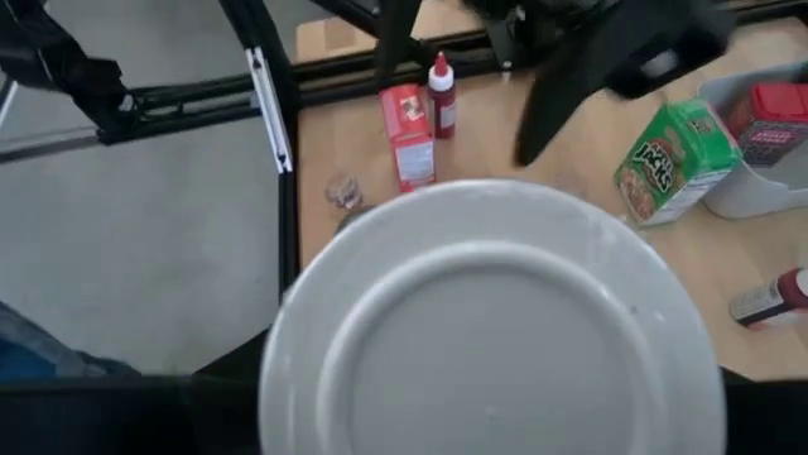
* **gripper advance to level with the green box located at 669,157:** 28.4 centimeters
* **fingertip-to-green box located at 669,157 lateral offset:** 24.0 centimeters to the right
